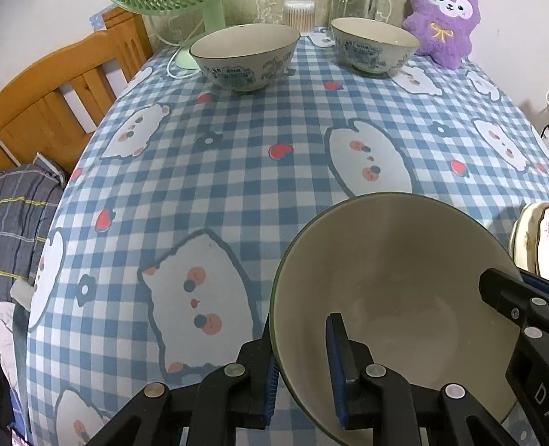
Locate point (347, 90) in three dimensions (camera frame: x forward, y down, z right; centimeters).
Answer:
(29.3, -16.9, 8.6)

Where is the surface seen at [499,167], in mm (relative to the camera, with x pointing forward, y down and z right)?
(224, -77, 263)

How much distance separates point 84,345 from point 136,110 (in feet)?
0.968

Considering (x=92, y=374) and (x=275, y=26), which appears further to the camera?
(x=275, y=26)

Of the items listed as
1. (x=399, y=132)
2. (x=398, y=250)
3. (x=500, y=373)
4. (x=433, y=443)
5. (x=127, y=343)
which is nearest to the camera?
(x=433, y=443)

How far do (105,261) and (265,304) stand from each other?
14.8cm

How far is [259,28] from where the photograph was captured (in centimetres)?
28.0

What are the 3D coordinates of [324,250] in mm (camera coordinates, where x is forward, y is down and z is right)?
(124, 13, 24)

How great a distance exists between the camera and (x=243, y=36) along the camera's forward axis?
28.5cm

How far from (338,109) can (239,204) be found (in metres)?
0.162

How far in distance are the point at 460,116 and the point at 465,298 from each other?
0.291m

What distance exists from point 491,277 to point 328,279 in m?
0.087

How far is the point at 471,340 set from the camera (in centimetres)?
10.1

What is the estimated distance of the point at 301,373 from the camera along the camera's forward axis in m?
0.089

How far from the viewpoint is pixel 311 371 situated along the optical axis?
98 millimetres

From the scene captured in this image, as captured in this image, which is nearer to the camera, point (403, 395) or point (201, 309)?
point (403, 395)

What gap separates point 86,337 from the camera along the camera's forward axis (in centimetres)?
16.2

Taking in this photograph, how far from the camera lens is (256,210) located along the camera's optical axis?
0.208m

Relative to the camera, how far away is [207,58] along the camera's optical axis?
0.735ft

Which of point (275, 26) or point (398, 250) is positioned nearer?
point (398, 250)

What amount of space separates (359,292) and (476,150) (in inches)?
9.85

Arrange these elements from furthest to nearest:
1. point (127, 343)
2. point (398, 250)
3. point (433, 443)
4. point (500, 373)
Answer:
point (127, 343)
point (398, 250)
point (500, 373)
point (433, 443)

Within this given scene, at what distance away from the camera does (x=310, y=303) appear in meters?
0.115
